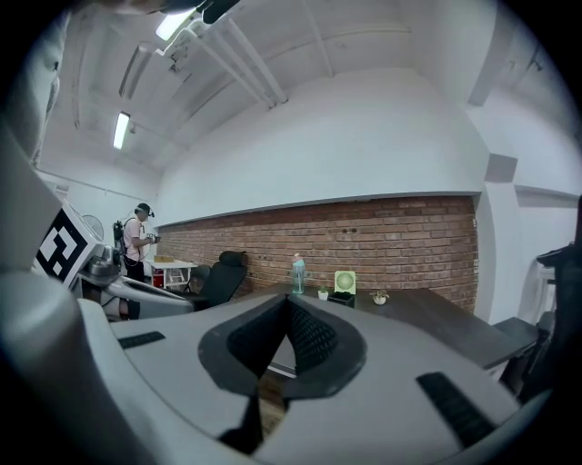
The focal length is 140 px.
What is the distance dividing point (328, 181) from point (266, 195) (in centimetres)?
56.5

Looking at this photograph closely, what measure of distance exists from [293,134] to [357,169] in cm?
74.8

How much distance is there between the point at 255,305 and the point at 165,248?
3.965m

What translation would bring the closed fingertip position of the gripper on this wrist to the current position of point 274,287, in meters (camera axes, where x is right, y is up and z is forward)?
(-0.119, -0.411, 0.942)

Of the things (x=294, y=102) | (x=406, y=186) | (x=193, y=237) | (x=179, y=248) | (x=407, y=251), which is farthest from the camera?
(x=179, y=248)

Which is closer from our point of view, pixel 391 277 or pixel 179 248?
pixel 391 277

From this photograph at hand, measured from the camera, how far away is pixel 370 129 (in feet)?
2.922

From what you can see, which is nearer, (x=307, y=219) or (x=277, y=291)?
(x=277, y=291)

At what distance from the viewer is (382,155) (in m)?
0.838

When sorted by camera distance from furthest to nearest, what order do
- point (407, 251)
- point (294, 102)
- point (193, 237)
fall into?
point (193, 237) > point (294, 102) > point (407, 251)

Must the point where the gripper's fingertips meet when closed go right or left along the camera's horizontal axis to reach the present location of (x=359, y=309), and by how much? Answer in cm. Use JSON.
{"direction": "right", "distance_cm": 36.6}

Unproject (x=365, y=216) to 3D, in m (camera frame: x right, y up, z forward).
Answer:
(0.580, 0.101, 0.981)

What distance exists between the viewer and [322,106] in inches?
43.96

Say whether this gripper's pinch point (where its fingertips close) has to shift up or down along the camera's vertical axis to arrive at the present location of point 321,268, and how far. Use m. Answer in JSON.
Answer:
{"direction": "down", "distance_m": 0.262}

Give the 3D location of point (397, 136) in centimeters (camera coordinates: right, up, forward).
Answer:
(84.5, 73.0, 78.8)

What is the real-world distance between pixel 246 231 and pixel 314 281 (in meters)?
0.884

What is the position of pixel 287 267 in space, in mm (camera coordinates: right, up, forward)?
(-19, -340, 1206)

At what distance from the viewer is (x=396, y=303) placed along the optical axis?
59.1cm

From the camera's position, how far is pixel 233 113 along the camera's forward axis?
1.799 metres

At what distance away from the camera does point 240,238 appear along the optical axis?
1.505 metres

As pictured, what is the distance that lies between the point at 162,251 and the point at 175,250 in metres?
0.999

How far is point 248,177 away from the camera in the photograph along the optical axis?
1380mm

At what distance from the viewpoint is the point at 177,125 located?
192.2 centimetres

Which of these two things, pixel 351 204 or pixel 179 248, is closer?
pixel 351 204

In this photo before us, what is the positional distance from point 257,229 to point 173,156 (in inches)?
143.91

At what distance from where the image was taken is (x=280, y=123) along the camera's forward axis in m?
1.312

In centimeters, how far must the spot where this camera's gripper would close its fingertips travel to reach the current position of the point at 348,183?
101.5
